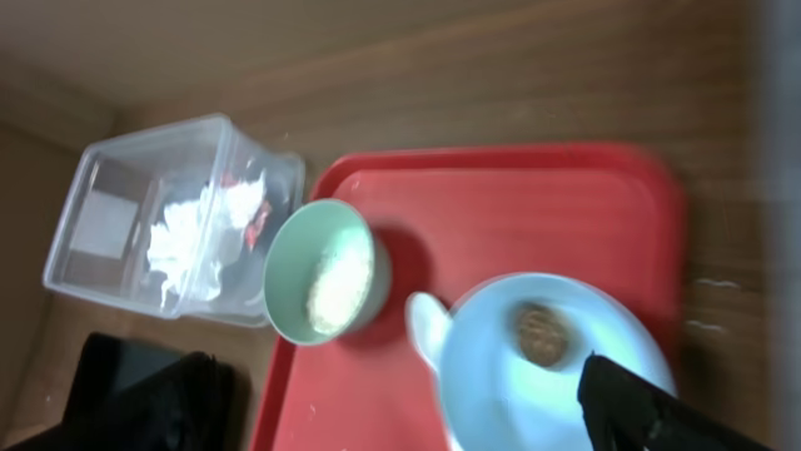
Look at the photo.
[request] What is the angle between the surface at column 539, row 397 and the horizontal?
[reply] Approximately 1 deg.
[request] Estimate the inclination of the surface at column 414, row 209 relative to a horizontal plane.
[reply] Approximately 0 deg.
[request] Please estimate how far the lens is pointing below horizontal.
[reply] Approximately 55 deg.
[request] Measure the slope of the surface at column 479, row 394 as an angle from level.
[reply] Approximately 65 deg.
